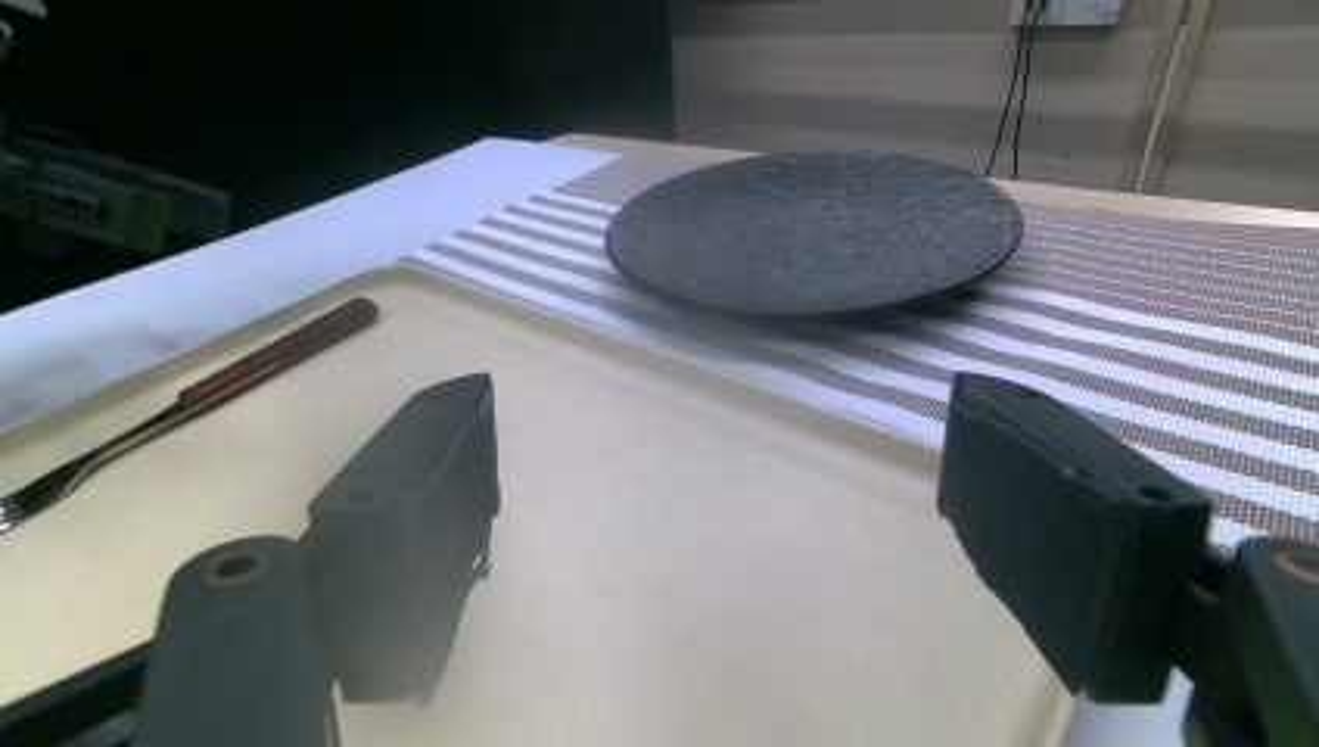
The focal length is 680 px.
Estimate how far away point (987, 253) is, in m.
0.298
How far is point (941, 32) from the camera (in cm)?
130.7
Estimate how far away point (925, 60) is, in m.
1.346
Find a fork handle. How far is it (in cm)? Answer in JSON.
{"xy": [356, 312], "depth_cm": 34.9}
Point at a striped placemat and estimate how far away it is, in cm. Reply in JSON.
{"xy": [1146, 315], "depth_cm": 28.1}
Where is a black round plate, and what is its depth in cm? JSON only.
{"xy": [785, 234], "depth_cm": 37.4}
